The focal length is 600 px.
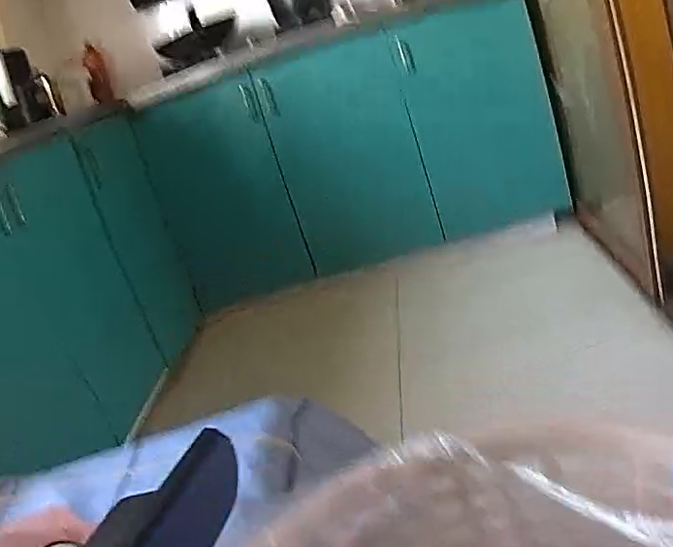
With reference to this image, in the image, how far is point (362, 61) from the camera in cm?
170.1

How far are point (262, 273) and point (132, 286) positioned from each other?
19.01 inches

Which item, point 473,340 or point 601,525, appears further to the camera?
point 473,340

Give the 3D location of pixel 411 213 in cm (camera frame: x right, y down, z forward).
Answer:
(23.4, -18.7, 185.6)

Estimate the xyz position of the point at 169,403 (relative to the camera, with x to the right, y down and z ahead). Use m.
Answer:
(-0.467, 0.349, 1.563)

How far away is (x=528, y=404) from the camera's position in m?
1.09

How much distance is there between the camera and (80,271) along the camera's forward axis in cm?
139.1

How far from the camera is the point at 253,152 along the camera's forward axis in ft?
5.98

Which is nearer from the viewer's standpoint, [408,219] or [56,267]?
[56,267]

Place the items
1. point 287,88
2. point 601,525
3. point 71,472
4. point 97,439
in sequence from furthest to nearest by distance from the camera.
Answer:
point 287,88 → point 97,439 → point 71,472 → point 601,525

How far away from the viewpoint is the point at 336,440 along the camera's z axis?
20.34 inches

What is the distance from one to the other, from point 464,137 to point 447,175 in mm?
129

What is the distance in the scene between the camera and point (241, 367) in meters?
1.64

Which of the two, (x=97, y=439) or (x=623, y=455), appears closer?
(x=623, y=455)

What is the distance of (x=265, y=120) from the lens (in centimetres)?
178.7

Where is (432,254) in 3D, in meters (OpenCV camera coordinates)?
(0.307, -0.061, 1.906)

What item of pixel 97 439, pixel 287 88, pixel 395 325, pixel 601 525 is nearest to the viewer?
pixel 601 525

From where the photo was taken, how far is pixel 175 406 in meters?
1.54

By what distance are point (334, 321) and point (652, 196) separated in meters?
0.94

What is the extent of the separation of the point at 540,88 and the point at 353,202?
0.68 metres

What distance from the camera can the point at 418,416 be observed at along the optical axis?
1.19 m

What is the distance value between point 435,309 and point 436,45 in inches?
30.73

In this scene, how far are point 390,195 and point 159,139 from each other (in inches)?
30.17
